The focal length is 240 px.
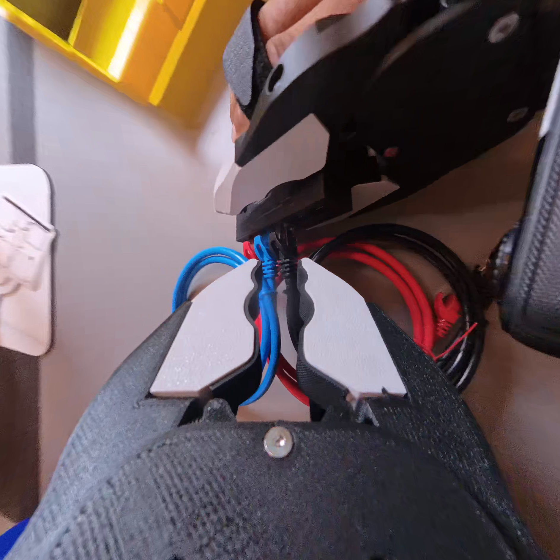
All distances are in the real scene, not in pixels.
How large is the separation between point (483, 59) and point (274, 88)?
0.202 feet

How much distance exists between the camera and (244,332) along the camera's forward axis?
8.1cm

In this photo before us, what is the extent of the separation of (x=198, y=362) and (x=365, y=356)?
0.165 ft

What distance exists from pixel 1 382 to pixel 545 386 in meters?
0.580

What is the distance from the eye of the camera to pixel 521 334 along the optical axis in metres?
0.054

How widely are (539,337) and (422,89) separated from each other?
0.078 metres

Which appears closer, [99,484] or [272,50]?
[99,484]

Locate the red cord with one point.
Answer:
(411, 289)

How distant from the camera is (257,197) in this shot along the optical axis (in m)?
0.130

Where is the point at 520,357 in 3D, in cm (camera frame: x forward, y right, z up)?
(15.6, 15.7, -5.1)

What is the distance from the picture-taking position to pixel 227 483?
0.145ft

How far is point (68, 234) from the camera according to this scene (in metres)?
0.269

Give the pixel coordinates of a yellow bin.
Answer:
[118,39]

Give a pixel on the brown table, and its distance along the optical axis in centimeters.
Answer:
[504, 425], 16.1 centimeters

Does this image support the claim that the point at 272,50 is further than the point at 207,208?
No

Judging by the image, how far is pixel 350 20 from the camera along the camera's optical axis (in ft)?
0.216

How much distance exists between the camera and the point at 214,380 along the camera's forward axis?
0.216 ft

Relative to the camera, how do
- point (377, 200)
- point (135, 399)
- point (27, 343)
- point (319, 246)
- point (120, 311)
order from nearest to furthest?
1. point (135, 399)
2. point (377, 200)
3. point (319, 246)
4. point (120, 311)
5. point (27, 343)

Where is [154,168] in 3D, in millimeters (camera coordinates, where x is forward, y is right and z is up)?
(230, -121, 107)

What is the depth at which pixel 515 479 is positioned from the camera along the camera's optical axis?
16.1 cm
